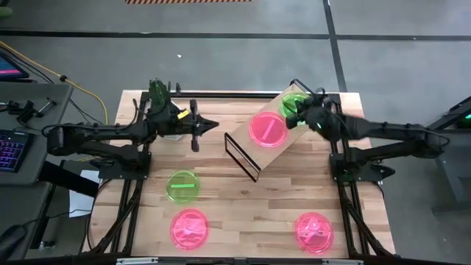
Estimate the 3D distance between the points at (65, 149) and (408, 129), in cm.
100.4
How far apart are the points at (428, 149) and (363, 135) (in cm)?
18.5
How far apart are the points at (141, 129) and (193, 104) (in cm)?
19.1
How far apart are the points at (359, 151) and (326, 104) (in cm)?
24.2
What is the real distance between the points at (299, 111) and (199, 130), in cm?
35.9
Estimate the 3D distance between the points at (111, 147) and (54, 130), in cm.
19.0
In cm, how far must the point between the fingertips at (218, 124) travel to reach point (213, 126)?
2.2
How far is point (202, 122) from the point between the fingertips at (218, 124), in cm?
5.8
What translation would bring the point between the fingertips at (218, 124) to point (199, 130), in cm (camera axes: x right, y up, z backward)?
-6.2, -2.4, 3.7
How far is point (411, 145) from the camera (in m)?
0.747
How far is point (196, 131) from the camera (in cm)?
80.4
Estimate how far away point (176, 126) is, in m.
0.798
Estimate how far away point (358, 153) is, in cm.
89.2
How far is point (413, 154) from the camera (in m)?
0.731
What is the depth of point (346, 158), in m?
0.910
